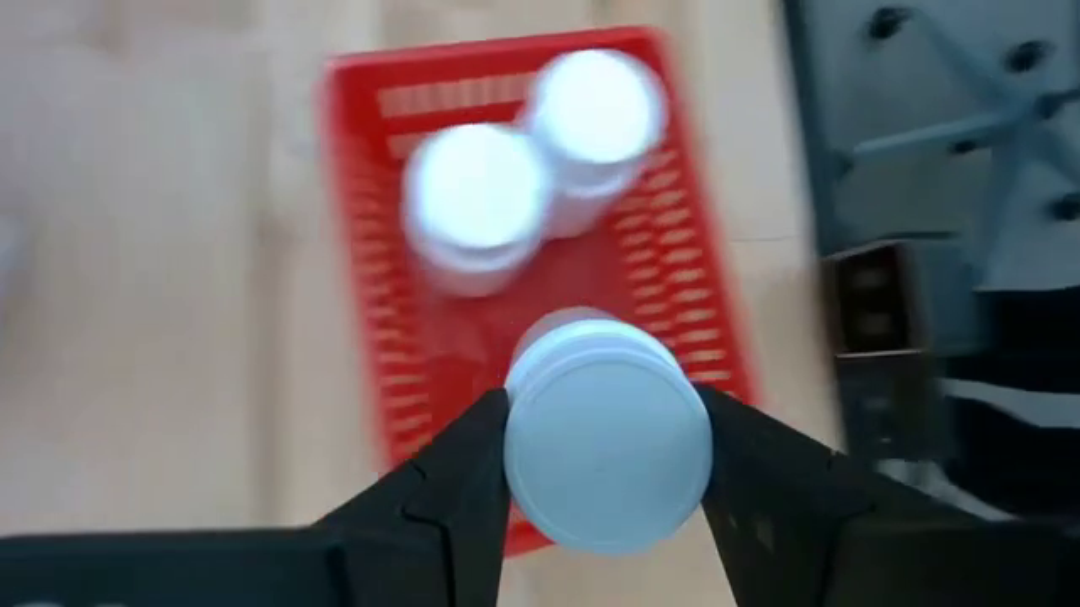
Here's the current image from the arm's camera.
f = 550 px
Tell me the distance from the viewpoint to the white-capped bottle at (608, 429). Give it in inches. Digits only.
3.5
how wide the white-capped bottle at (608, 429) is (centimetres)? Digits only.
3.4
